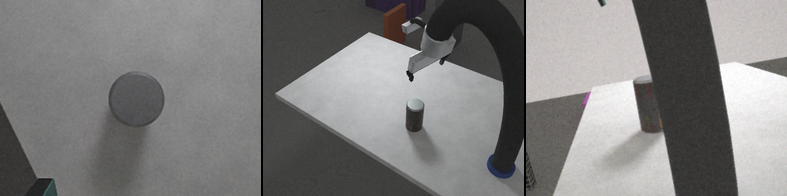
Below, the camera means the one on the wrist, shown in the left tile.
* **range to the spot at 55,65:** 0.41 m
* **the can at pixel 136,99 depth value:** 0.29 m
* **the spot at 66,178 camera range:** 0.42 m
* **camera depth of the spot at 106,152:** 0.42 m
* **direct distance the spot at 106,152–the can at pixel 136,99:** 0.16 m
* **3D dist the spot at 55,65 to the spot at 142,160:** 0.20 m
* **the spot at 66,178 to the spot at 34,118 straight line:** 0.11 m
